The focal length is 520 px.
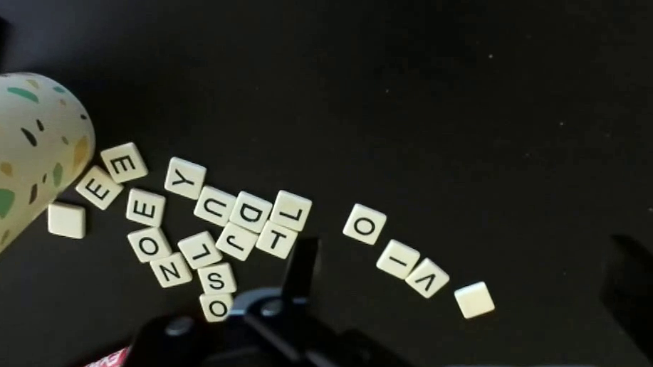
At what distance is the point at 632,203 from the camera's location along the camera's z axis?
26.8cm

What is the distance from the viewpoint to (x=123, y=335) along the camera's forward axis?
1.103 ft

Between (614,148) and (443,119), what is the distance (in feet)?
0.295

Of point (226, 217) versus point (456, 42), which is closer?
point (456, 42)

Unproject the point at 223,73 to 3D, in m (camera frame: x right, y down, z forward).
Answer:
(-0.050, -0.055, 0.265)

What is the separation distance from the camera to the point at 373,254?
295 mm

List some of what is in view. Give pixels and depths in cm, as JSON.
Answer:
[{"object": "blocks", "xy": [276, 239], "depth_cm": 29.7}, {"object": "end block", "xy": [473, 301], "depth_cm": 30.1}, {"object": "cup", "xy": [14, 166], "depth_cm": 21.3}]

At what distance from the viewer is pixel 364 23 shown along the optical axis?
0.249 m

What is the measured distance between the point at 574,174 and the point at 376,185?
0.104 metres

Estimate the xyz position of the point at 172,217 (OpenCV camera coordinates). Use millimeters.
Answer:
(-86, 20, 301)

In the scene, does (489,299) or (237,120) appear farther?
(489,299)

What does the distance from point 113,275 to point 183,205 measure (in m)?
0.067

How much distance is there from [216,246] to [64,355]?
0.452ft

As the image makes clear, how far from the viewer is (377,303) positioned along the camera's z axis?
1.009 ft

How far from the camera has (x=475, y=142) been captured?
26.5 centimetres

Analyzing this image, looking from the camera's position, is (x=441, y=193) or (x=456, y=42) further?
(x=441, y=193)

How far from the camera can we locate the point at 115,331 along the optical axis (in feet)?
1.101

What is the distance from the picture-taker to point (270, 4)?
251mm
